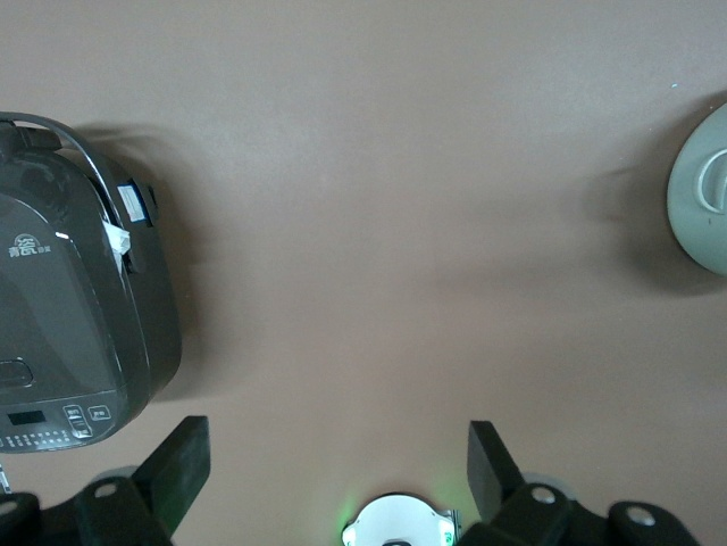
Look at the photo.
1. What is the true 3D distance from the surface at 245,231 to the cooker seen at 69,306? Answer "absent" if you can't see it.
~23.5 cm
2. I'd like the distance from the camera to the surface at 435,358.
~66.1 cm
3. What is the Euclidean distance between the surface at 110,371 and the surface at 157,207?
~24.1 cm
